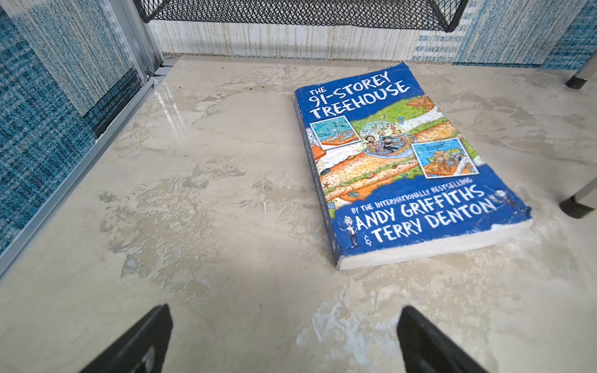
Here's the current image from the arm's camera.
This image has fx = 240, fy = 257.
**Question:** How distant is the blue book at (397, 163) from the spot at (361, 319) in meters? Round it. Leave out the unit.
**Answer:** 0.12

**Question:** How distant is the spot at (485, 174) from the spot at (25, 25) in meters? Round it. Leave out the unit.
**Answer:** 0.45

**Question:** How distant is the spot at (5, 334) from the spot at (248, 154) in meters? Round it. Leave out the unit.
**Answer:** 0.21

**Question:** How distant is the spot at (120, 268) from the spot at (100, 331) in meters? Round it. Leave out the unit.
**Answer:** 0.04

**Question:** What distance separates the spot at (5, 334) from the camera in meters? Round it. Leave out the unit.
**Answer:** 0.14

